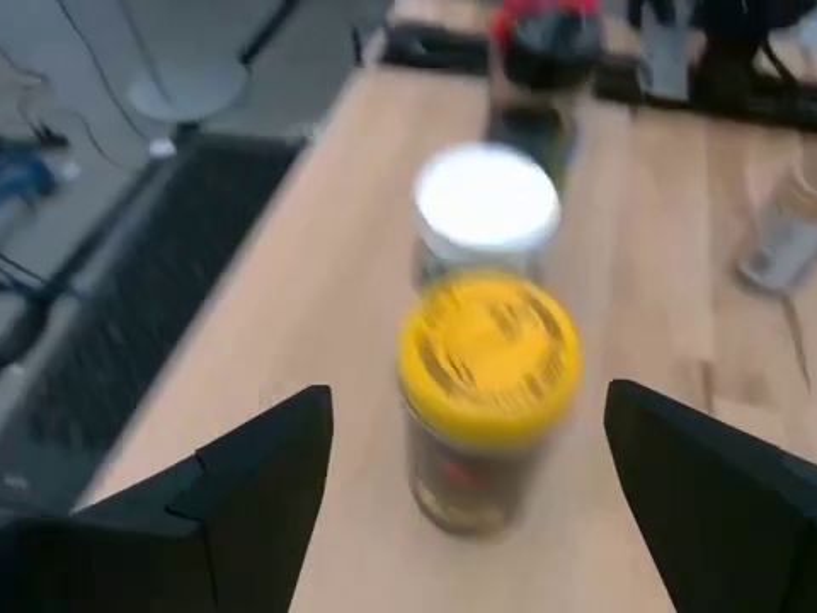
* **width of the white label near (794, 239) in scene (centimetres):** 4.2
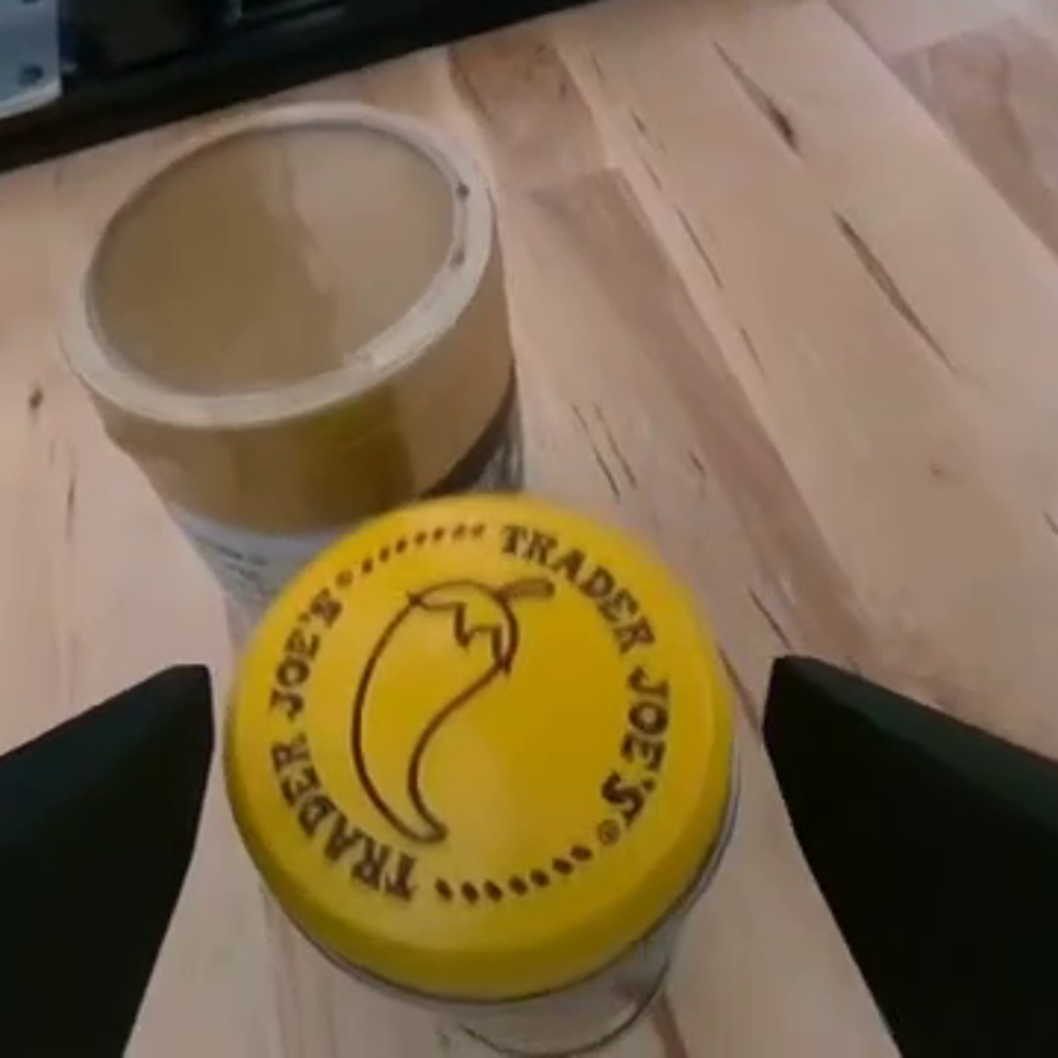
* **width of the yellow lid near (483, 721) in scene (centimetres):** 4.6
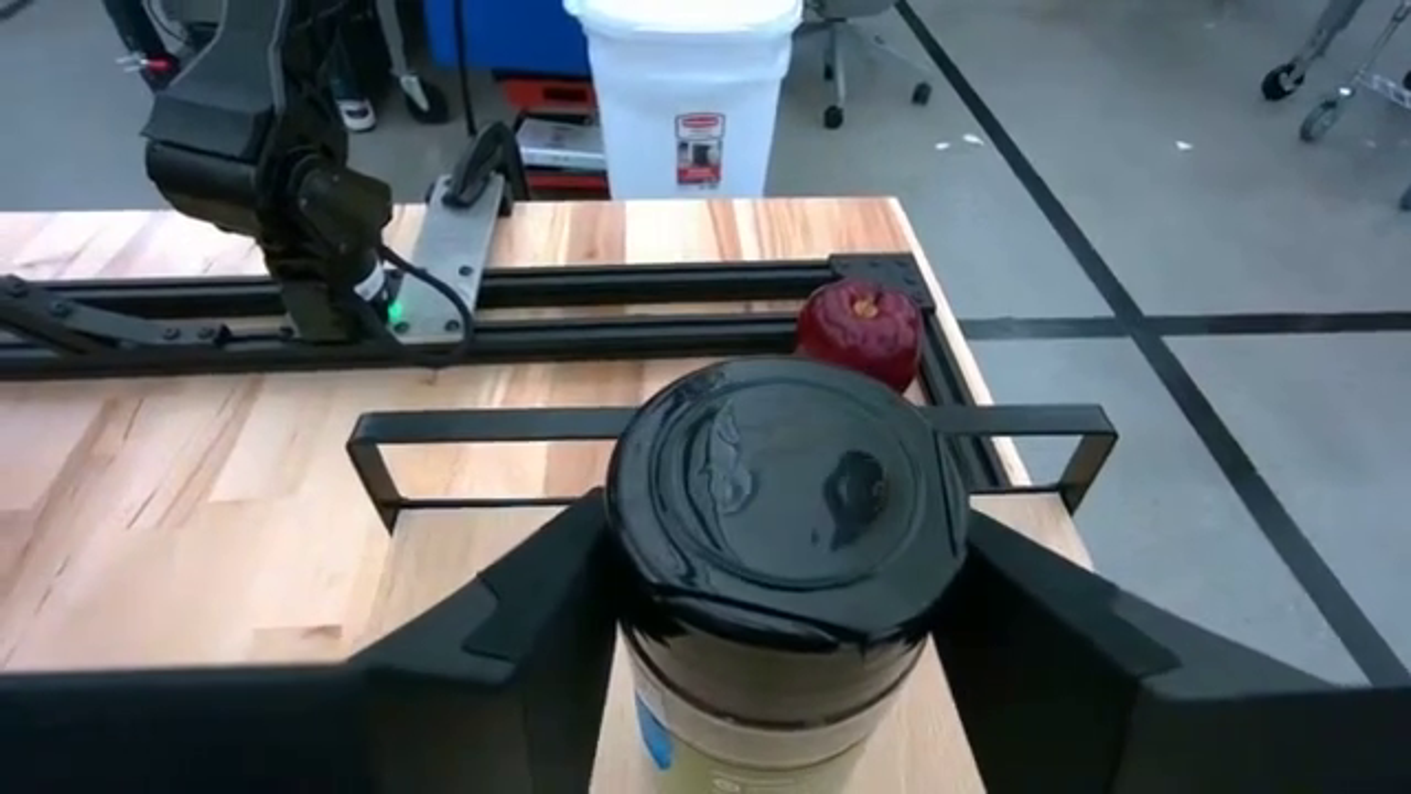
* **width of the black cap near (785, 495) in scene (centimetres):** 4.1
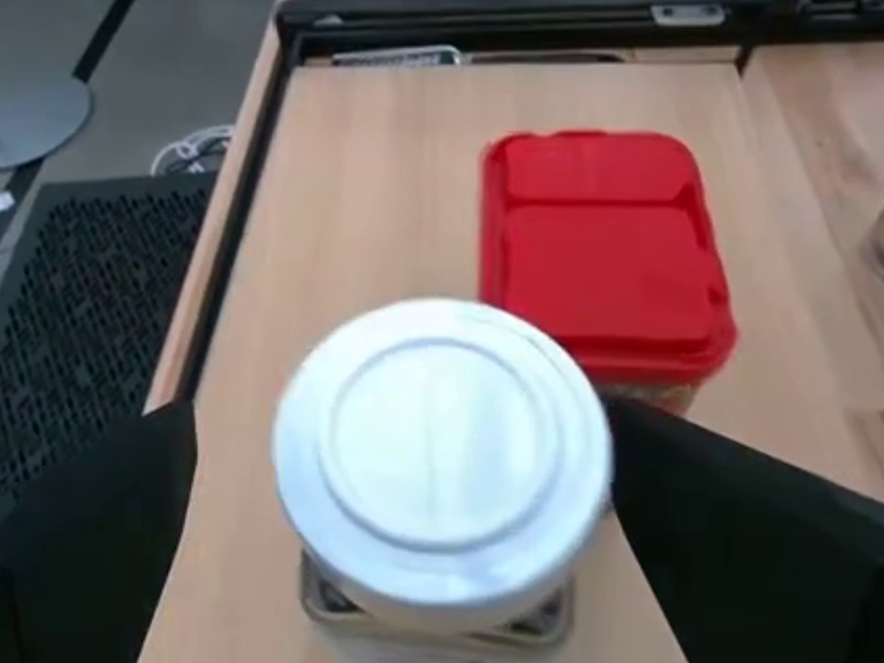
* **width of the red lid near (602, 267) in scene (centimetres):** 4.7
